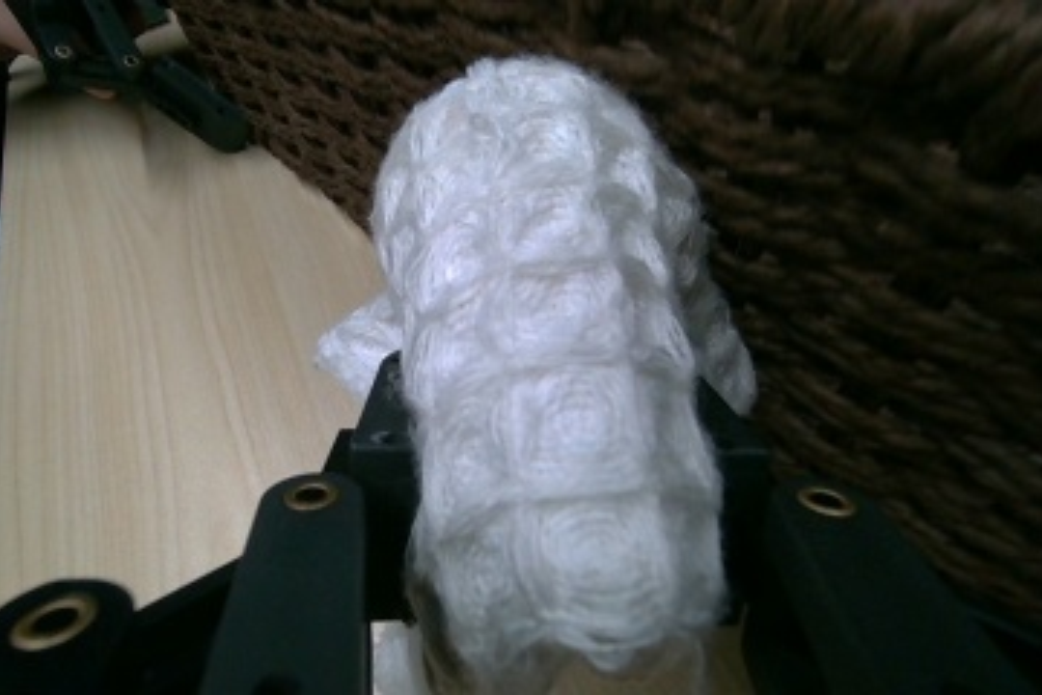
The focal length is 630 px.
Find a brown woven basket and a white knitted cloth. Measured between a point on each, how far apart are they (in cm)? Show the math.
Brown woven basket: at (866, 123), depth: about 6.7 cm
White knitted cloth: at (551, 311), depth: about 6.5 cm
Difference across the image: about 4.0 cm
Depth difference = 6.7 - 6.5 = 0.2 cm
Straight-line distance = sqrt(difference across the image^2 + depth difference^2) = sqrt(4.0^2 + 0.2^2) = 4.0 cm
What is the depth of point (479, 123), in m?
0.08
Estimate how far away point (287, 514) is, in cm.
6.6
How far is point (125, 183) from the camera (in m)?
0.28
